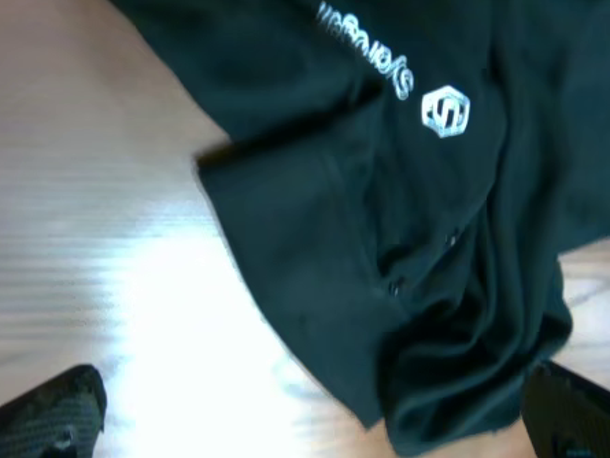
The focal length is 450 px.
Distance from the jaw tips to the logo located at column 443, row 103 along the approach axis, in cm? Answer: 16.0 centimetres or so.
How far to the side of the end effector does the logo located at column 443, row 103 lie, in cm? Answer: 6.6 centimetres right.
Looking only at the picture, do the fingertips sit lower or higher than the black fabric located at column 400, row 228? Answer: The fingertips are lower in the picture.
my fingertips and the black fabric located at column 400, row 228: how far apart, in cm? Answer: About 16.6 centimetres.
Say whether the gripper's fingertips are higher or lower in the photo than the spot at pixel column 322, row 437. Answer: The gripper's fingertips are higher in the photo.
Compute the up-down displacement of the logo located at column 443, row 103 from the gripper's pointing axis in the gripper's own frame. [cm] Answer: A correction of 3.0 centimetres up.
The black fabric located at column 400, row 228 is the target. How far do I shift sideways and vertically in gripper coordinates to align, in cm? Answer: The gripper should go 4.9 centimetres right and 3.8 centimetres down.
